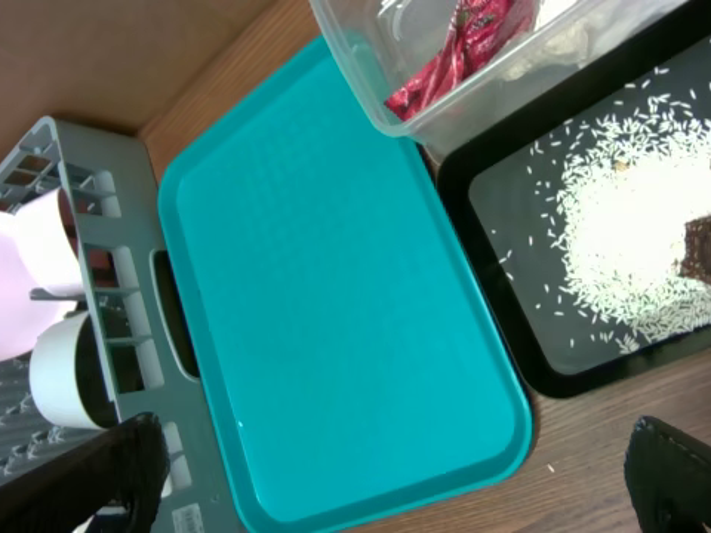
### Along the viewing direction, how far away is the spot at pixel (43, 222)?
The depth is 48.2 centimeters.

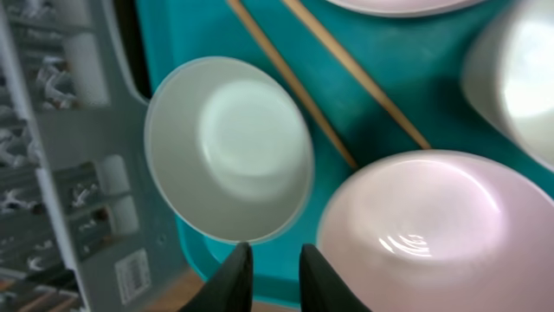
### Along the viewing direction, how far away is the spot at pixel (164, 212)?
The depth is 23.7 centimeters.

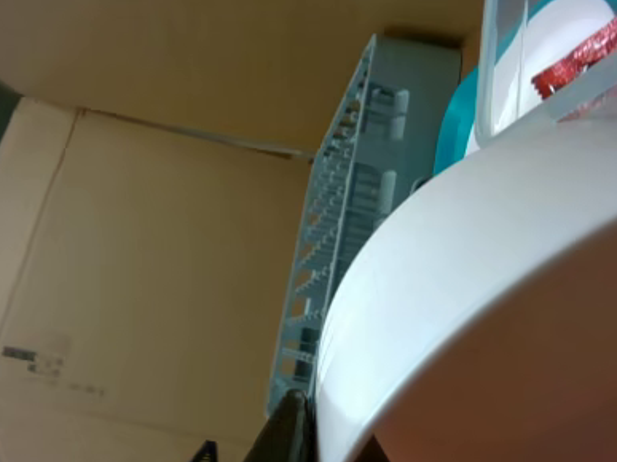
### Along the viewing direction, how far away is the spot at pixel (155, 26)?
The depth is 71.0 centimeters.

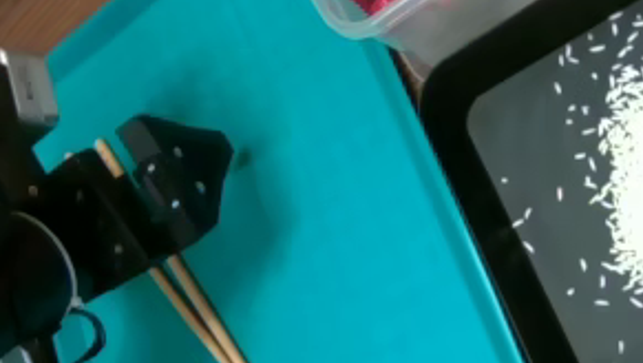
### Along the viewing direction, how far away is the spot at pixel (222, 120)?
The depth is 46.9 centimeters.

